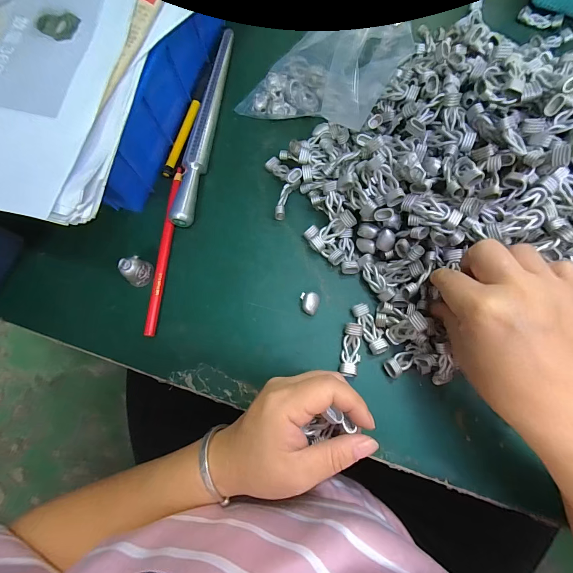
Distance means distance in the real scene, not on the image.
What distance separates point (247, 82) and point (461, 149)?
0.240 metres

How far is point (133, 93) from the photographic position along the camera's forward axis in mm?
236

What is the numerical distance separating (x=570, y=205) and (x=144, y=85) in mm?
351

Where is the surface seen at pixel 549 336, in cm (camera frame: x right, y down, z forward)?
(14.9, 2.9, 17.5)

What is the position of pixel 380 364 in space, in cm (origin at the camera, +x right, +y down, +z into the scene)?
(8.2, 6.9, 27.1)

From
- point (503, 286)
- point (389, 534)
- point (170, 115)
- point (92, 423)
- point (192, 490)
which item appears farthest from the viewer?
point (92, 423)

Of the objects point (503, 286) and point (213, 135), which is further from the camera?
point (213, 135)

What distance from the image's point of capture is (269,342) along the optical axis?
0.925ft

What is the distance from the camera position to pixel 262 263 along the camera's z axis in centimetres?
29.8

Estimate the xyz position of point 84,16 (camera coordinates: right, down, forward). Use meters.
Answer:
(-0.152, -0.203, 0.232)

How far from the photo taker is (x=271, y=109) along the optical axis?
324 millimetres

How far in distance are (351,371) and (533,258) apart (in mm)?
153

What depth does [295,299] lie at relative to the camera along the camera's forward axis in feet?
0.945

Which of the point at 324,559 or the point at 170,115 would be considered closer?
the point at 324,559

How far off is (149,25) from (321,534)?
0.396 meters

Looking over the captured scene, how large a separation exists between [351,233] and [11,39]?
1.000 feet

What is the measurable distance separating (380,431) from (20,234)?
1.233ft

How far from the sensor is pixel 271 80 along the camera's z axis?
12.50 inches

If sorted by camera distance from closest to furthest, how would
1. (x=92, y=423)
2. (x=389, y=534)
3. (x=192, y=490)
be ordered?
1. (x=192, y=490)
2. (x=389, y=534)
3. (x=92, y=423)

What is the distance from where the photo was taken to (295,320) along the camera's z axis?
0.932 ft

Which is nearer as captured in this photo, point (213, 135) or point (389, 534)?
point (389, 534)

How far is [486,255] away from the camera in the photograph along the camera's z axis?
7.97 inches

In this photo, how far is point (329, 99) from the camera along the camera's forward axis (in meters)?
0.318
